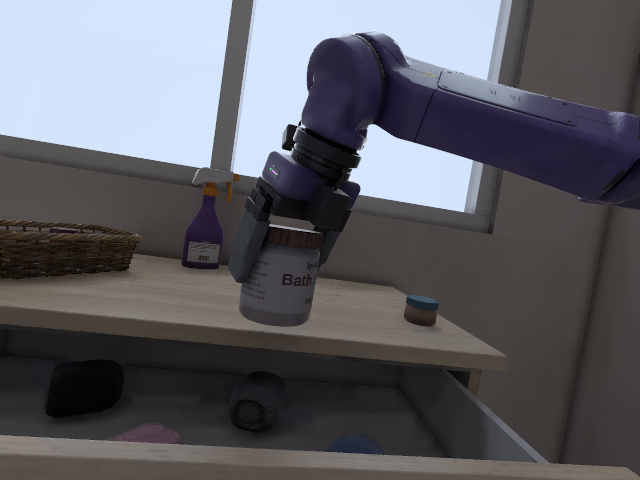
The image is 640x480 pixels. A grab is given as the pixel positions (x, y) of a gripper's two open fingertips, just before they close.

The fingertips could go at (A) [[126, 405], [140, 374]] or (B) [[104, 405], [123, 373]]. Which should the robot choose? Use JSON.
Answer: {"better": "B", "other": "misses"}

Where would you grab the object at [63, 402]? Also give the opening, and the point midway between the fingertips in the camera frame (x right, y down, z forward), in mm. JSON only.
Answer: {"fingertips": [[39, 397], [123, 393]], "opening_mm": 90, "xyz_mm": [-303, 199, 430]}

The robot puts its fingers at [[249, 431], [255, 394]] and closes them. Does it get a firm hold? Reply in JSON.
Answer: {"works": false, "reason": "finger_hits_object"}

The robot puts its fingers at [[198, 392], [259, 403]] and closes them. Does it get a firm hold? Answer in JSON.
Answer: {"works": false, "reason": "finger_hits_object"}

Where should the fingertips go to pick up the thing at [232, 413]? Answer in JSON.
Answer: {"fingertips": [[227, 398], [289, 410]]}

